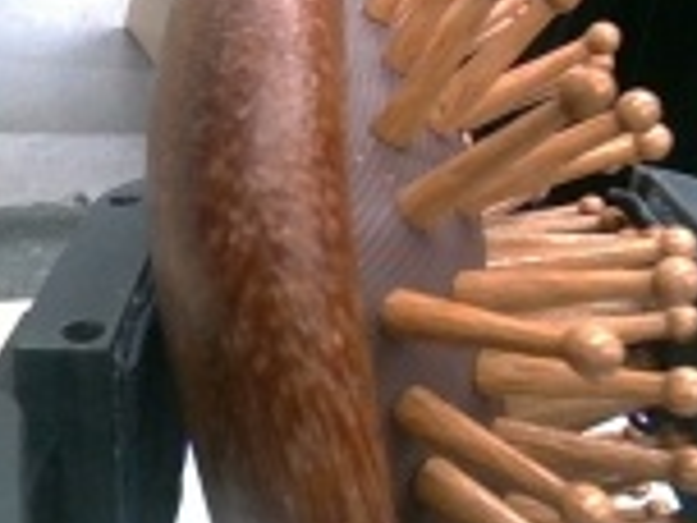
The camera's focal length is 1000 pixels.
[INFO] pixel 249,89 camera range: 0.073 meters.
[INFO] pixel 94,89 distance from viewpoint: 1.819 meters.
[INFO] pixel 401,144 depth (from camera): 0.100 meters.
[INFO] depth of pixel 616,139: 0.095 meters.
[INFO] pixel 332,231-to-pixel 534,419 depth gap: 0.022 meters.
